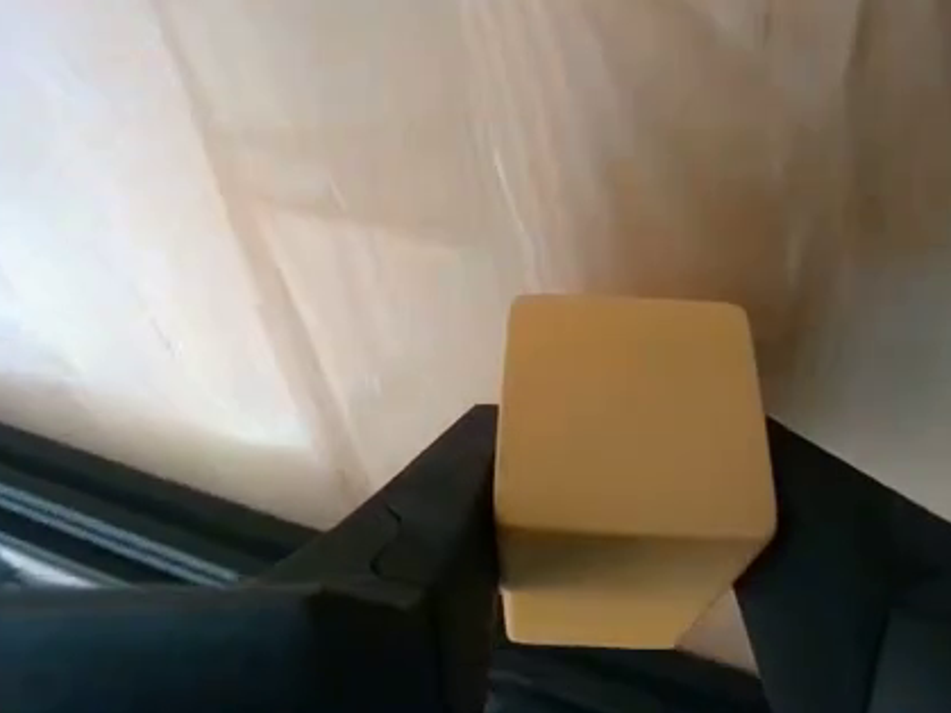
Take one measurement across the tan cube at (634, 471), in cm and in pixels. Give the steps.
Physical size: about 2.9 cm
Edges: (495, 471), (770, 471)
Size in the image = 770 - 495 = 275 px
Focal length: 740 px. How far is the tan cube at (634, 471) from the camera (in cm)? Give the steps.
Depth = focal length * physical size / size in the image = 740 * 2.9 / 275 = 7.8 cm
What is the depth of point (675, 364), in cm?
8.4
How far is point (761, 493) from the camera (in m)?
0.076
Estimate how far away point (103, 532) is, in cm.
24.1
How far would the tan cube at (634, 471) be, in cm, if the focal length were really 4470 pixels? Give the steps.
Depth = focal length * physical size / size in the image = 4470 * 2.9 / 275 = 47.1 cm
